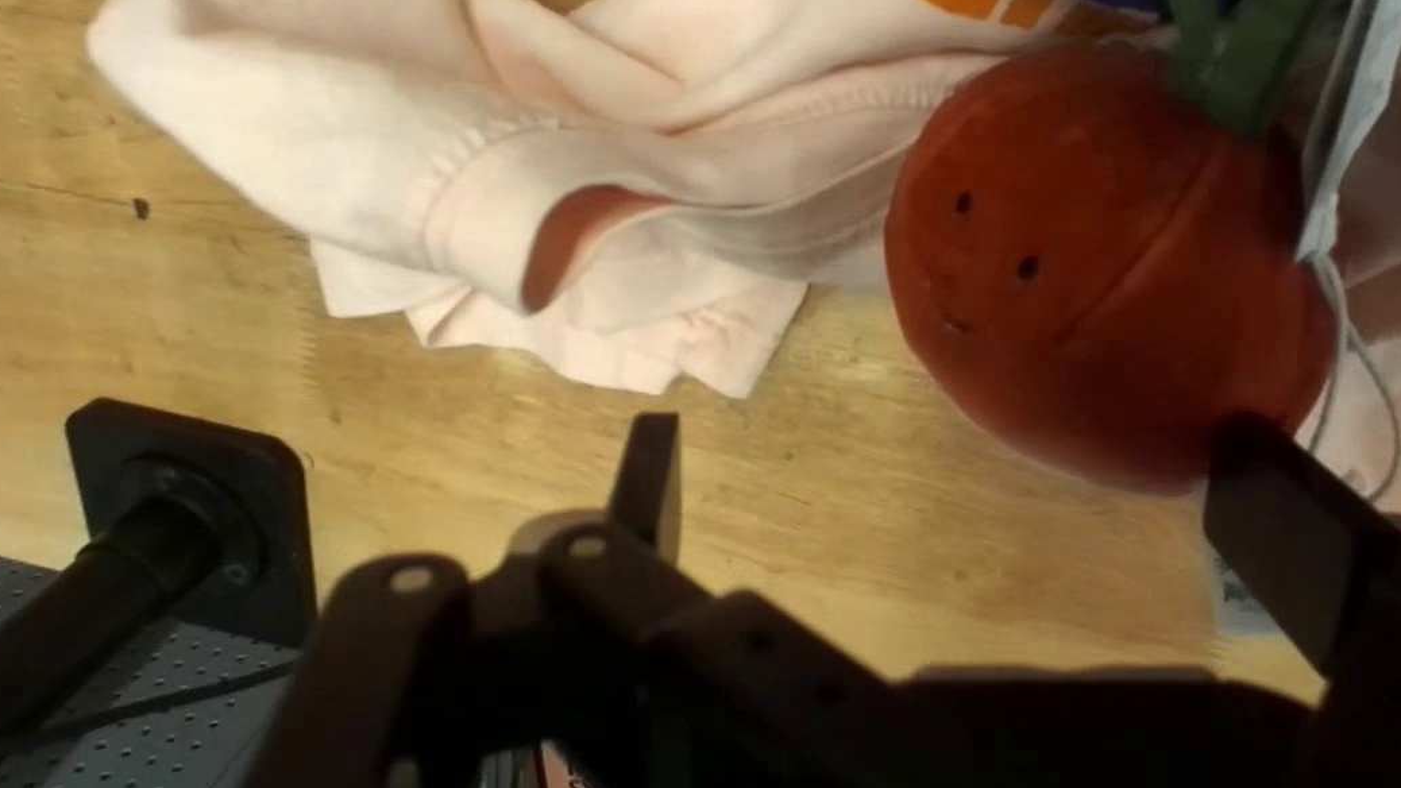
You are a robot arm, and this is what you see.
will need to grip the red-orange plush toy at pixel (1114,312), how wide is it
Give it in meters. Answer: 0.075 meters, roughly.
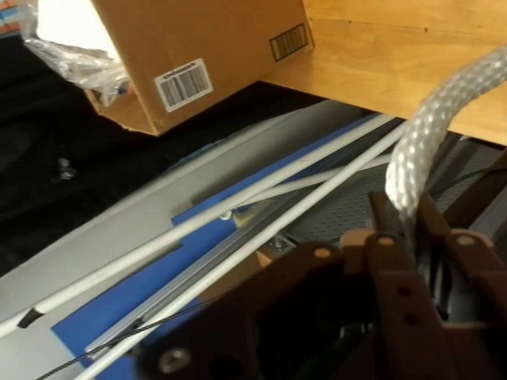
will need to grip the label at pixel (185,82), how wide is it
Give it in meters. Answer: 0.048 meters, roughly.
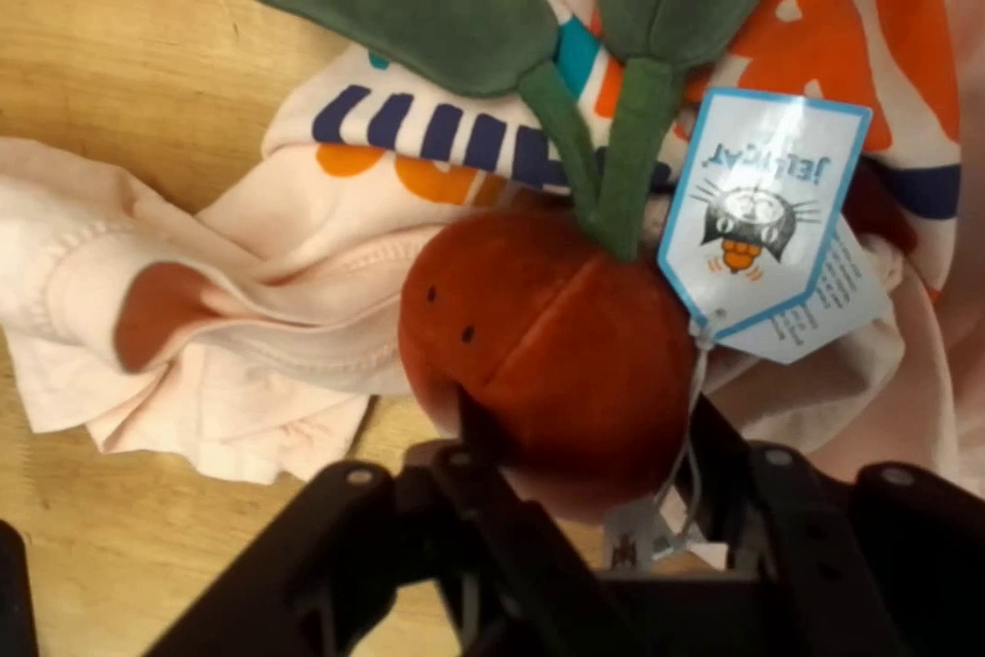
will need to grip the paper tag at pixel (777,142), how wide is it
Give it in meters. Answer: 0.031 meters, roughly.
